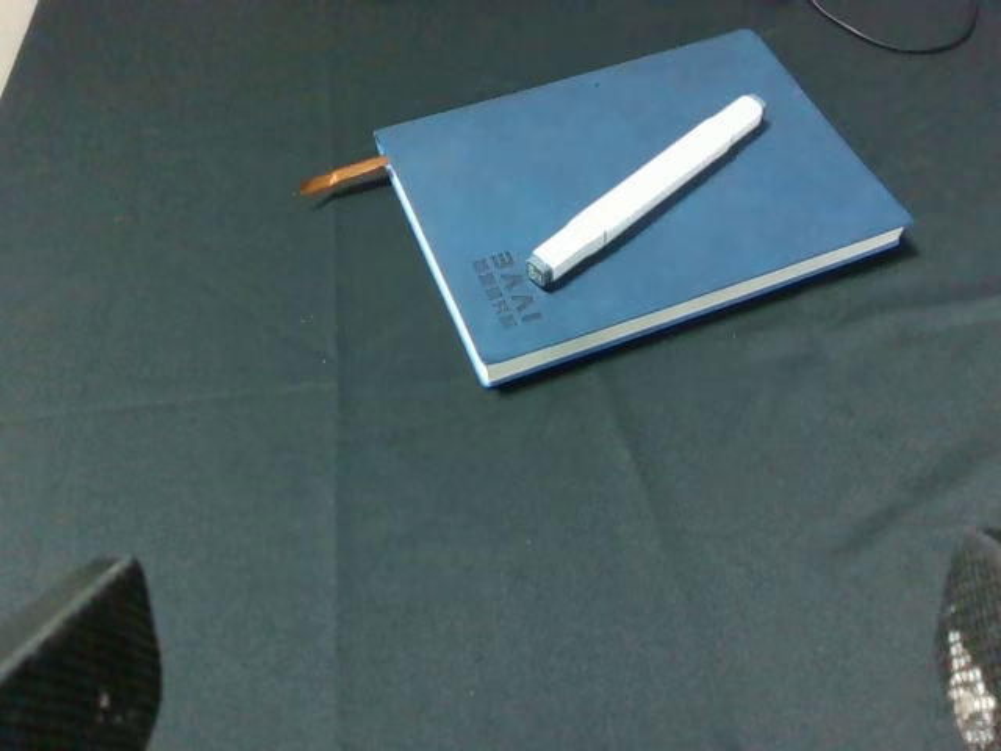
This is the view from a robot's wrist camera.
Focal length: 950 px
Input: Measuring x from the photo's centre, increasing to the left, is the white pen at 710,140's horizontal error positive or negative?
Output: Negative
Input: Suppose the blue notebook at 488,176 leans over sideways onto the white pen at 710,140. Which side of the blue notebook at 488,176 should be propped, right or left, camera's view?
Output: Right
